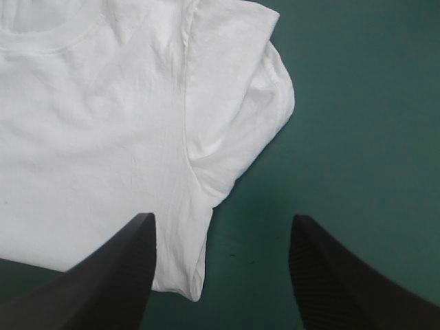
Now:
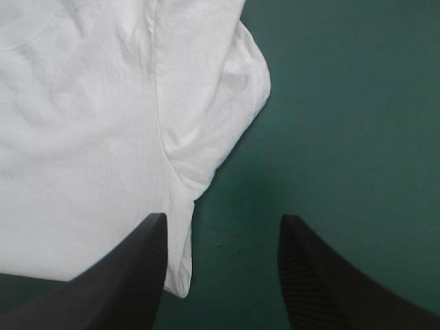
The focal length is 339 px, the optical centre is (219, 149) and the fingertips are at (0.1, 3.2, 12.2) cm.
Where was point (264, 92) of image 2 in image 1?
[288, 109]
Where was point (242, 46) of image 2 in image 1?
[269, 64]
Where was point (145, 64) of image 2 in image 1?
[176, 75]
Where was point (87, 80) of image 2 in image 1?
[120, 86]
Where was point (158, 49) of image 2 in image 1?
[190, 62]
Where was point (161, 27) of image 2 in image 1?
[195, 42]
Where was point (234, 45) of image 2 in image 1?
[262, 63]
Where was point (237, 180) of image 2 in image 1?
[256, 192]
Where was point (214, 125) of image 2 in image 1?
[237, 137]
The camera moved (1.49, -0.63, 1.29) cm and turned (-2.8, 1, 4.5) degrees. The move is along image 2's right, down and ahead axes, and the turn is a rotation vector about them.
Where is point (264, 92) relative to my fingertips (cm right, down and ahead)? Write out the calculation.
Match in image 1: (288, 109)
Lens distortion: small
With the camera's turn undone = (288, 109) rotated by (2.8, -1, -4.5) degrees = (278, 87)
Shift in x = 278 − 264 = 14 px
Pixels from centre = 278 − 219 = 59 px
Depth = (focal length × move right − pixels from centre × move ahead) / shift = (339 × 1.49 − 59 × 1.29) / 14 = (505.11 − 76.11) / 14 = 429 / 14 = 30.6 cm
Right of the camera = (x − centre x) × depth / focal length = (264 − 219) × 30.6 / 339 = 4.1 cm
Down from the camera = (y − centre y) × depth / focal length = (92 − 149) × 30.6 / 339 = -5.1 cm
From the fingertips = (right, down, depth) − fingertips = (4.1, -5.1, 30.6) − (0.1, 3.2, 12.2) = (4.0, -8.3, 18.4) cm
Between the fingers? no
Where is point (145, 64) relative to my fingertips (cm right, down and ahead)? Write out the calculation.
Match in image 1: (176, 75)
Lens distortion: small
With the camera's turn undone = (176, 75) rotated by (2.8, -1, -4.5) degrees = (163, 61)
Shift in x = 163 − 145 = 18 px
Pixels from centre = 163 − 219 = -56 px
Depth = (focal length × move right − pixels from centre × move ahead) / shift = (339 × 1.49 − (-56) × 1.29) / 18 = (505.11 − (-72.24)) / 18 = 577.35 / 18 = 32.1 cm
Right of the camera = (x − centre x) × depth / focal length = (145 − 219) × 32.1 / 339 = -7.0 cm
Down from the camera = (y − centre y) × depth / focal length = (64 − 149) × 32.1 / 339 = -8.0 cm
From the fingertips = (right, down, depth) − fingertips = (-7.0, -8.0, 32.1) − (0.1, 3.2, 12.2) = (-7.1, -11.2, 19.9) cm
Between the fingers? no
